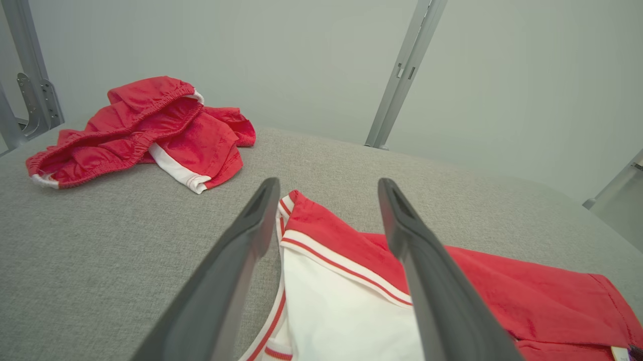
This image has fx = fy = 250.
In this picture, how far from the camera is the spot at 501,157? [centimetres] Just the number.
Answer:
69.0
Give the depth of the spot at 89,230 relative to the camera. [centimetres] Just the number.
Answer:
20.2
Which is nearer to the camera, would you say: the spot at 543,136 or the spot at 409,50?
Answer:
spot at 409,50
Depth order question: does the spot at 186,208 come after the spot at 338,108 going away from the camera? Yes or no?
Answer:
No
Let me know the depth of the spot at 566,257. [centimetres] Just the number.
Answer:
32.9
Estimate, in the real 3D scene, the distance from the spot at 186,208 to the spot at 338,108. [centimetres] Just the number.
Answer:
46.4
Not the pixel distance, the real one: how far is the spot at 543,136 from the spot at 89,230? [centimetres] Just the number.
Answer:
93.8
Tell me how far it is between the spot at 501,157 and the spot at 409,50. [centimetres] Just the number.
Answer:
41.4
